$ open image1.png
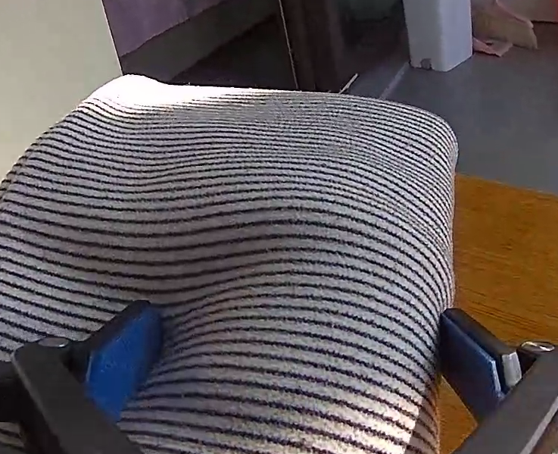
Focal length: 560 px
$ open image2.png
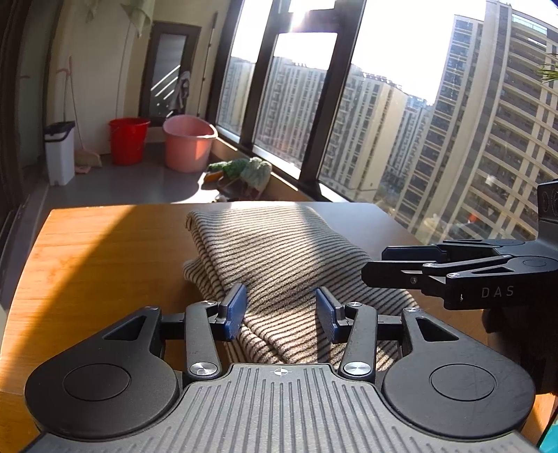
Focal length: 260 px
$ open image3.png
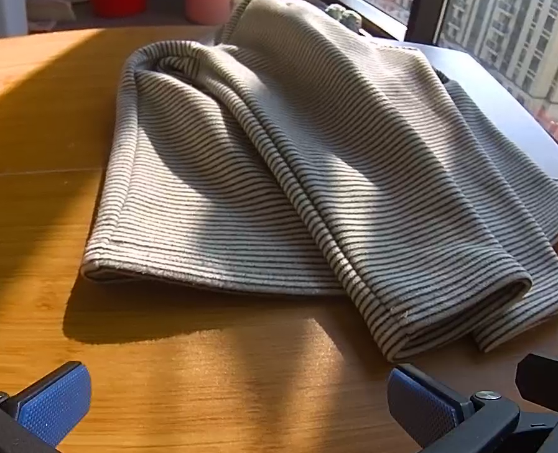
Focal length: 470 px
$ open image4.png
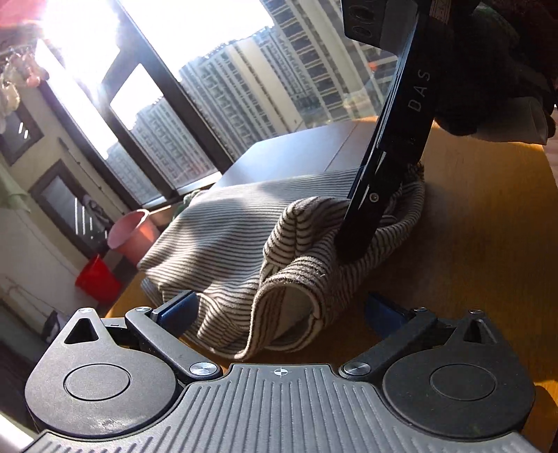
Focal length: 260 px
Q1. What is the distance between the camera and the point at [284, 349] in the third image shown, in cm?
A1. I'd estimate 20.3 cm.

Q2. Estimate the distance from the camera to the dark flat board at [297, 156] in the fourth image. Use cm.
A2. 38.8 cm from the camera.

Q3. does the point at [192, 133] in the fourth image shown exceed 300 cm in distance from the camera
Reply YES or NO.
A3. NO

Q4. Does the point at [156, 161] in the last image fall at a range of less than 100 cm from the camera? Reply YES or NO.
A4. NO

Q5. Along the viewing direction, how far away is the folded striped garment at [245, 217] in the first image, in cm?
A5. Estimated at 13.4 cm.

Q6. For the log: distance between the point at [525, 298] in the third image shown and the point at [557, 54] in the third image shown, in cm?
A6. My estimate is 106.0 cm.

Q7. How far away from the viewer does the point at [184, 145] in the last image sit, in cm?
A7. I'd say 148.9 cm.

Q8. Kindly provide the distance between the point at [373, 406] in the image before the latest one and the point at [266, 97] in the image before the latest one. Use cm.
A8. approx 20.7 cm

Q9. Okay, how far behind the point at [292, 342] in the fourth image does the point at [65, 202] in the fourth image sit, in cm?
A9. Just about 155.4 cm.

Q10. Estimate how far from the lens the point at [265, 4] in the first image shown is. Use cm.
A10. I'd say 220.7 cm.

